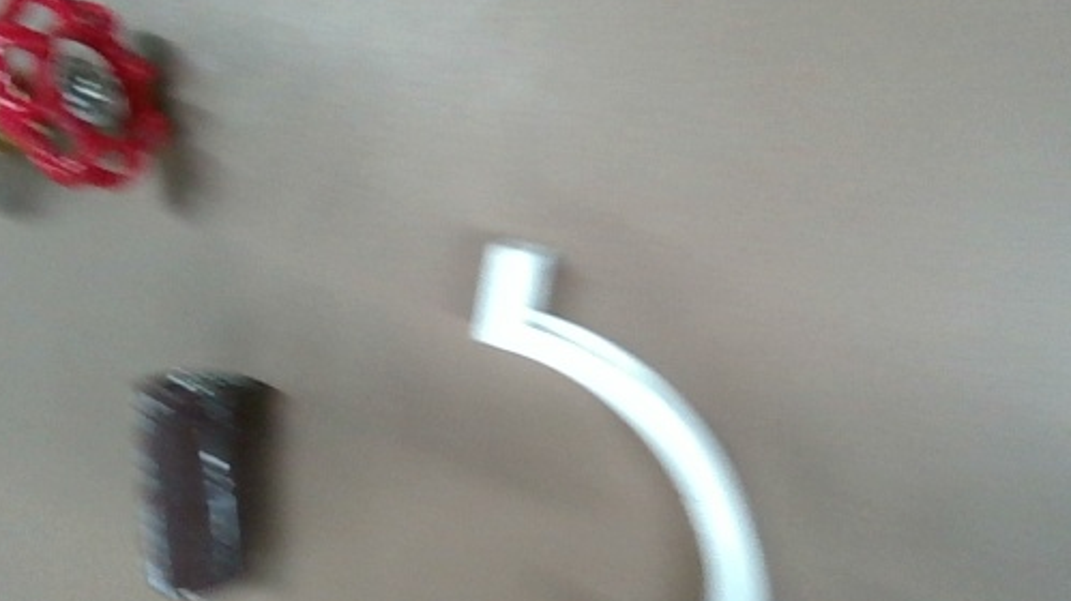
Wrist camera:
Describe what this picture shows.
A blurry view of a plain brownish surface with a red valve handwheel at the upper left, a dark brown block-like object at the lower left, and a curved white piece with a short upright end near the middle.

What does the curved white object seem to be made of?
It seems to be made of smooth white plastic.

Guess how far the tabletop located at (943, 101) is from the lens.
21.5 cm

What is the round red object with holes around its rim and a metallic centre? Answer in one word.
Handwheel

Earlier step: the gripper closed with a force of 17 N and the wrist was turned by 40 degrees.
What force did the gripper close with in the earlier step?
17 N

To pick up the item located at (198, 484), how wide is it across?
3.6 cm

How long is the item located at (198, 484) at its longest point?
6.8 cm

